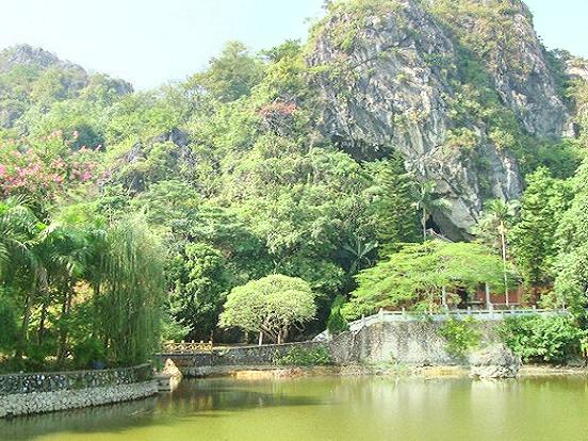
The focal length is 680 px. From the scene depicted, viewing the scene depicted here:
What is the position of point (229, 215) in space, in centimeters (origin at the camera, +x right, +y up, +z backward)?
(-340, 25, -3588)

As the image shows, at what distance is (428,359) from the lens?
94.9 ft

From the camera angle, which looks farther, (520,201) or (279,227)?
(520,201)

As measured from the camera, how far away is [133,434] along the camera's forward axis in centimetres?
1294

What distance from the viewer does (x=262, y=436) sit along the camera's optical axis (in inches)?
493

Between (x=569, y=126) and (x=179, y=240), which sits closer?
(x=179, y=240)

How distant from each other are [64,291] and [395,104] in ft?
94.9

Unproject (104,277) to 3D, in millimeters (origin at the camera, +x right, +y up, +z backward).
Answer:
(-5355, -1614, -19193)

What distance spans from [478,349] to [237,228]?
44.3 feet

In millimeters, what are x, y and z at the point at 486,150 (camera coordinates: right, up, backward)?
(12130, 4406, -43505)

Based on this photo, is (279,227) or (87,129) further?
(87,129)

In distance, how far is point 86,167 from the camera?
27.3 meters

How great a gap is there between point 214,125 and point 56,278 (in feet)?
100

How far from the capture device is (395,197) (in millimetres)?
36992

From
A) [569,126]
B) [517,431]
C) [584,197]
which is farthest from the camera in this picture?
[569,126]

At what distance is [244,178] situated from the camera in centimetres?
4140

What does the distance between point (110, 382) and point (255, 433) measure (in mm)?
7145

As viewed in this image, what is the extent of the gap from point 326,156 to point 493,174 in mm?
10978

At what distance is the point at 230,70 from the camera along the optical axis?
183 feet

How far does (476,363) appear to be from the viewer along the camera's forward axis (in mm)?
25761

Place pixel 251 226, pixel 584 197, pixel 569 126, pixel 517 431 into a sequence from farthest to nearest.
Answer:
1. pixel 569 126
2. pixel 251 226
3. pixel 584 197
4. pixel 517 431

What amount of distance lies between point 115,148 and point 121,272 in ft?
105

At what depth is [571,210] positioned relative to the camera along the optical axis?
104 ft
